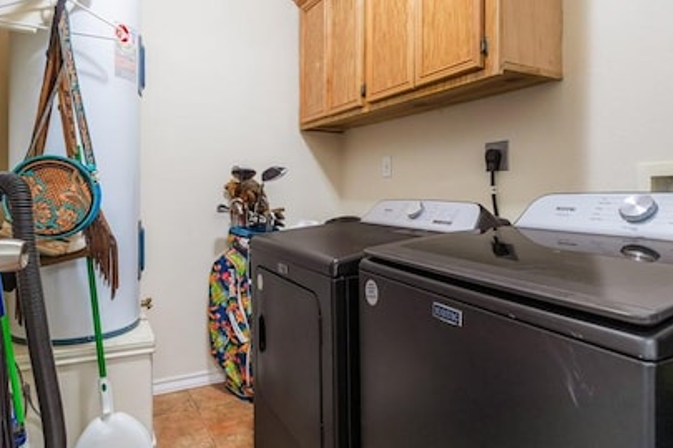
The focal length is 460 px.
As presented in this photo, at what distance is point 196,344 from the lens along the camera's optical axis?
8.91 ft

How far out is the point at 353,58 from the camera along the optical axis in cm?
223

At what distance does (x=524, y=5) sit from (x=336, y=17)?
3.63ft

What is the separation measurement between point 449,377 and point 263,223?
73.5 inches

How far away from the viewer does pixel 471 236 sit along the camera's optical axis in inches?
48.0

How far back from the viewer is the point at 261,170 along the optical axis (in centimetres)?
282

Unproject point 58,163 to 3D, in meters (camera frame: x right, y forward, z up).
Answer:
(-0.94, 1.56, 0.21)

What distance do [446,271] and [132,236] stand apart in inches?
58.3

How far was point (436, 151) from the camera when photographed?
223cm

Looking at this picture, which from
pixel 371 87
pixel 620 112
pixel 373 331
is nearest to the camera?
pixel 373 331

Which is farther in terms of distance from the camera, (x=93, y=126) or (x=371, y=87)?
(x=371, y=87)

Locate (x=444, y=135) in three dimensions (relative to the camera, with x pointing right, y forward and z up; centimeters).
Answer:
(51, 218, 43)

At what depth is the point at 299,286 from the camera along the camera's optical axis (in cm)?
141

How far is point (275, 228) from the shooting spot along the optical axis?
2664mm

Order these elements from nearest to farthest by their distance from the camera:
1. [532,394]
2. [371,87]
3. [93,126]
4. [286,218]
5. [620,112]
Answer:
[532,394]
[620,112]
[93,126]
[371,87]
[286,218]

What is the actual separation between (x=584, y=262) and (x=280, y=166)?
2.20 meters

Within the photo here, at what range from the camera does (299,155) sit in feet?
9.58

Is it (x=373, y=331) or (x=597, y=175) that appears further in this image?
(x=597, y=175)

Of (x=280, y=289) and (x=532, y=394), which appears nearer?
(x=532, y=394)

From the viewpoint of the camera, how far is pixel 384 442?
111 cm

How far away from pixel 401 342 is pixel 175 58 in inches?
85.8

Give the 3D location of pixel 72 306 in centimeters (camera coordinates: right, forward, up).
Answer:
(-101, 179, -31)

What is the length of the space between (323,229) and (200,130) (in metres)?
1.24
